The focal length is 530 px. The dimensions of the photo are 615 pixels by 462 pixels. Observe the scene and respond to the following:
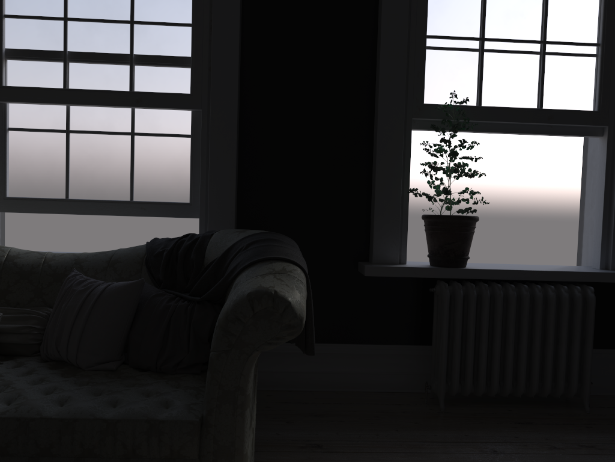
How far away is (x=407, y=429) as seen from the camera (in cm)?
310

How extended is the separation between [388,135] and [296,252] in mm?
1430

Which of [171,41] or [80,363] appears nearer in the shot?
[80,363]

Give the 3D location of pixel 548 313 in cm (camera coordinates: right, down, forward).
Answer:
(156, 47, 345)

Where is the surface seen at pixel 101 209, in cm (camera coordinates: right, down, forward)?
(-139, -22, 358)

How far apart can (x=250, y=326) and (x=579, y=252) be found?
3.14m

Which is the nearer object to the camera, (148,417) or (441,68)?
(148,417)

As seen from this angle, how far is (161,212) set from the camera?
3597mm

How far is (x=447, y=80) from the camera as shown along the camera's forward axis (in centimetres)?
362

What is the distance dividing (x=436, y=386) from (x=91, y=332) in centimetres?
215

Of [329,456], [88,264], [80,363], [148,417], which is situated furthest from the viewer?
[88,264]

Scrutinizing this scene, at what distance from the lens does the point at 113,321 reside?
8.53 feet

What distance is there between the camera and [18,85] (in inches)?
137

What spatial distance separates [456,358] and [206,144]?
2147 millimetres

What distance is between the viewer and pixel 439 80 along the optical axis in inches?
142

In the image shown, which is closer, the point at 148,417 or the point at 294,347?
the point at 148,417

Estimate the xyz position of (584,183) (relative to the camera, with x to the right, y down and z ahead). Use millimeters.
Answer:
(2126, -443, 4084)

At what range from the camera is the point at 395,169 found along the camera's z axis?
358cm

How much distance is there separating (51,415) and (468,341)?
2439 mm

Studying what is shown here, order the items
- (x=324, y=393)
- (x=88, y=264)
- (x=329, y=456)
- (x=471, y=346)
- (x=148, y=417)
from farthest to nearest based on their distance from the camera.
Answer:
(x=324, y=393)
(x=471, y=346)
(x=88, y=264)
(x=329, y=456)
(x=148, y=417)

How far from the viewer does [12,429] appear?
203cm

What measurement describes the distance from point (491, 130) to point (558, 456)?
2088mm

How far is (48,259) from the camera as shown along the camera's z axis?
121 inches
